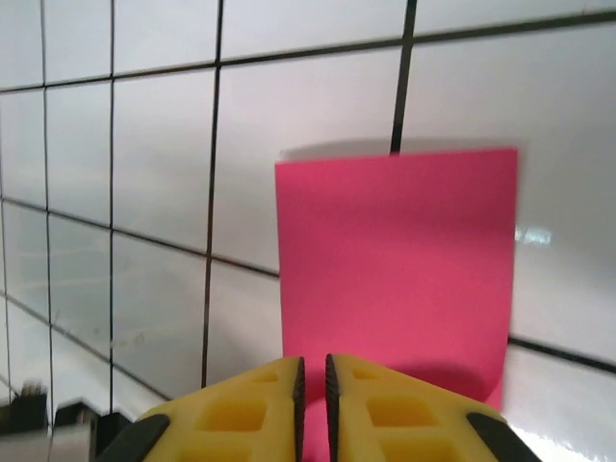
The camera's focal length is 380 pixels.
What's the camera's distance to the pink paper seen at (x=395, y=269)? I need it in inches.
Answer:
That's 5.8 inches.
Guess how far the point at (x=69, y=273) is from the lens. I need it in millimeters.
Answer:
It's 303 millimeters away.
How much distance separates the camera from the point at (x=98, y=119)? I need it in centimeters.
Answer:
25.9 centimeters, roughly.
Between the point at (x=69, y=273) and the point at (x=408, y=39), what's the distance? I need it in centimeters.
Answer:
It's about 29.9 centimeters.
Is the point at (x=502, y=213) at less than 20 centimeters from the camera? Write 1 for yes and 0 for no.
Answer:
1
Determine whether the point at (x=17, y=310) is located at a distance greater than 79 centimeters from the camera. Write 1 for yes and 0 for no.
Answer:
0
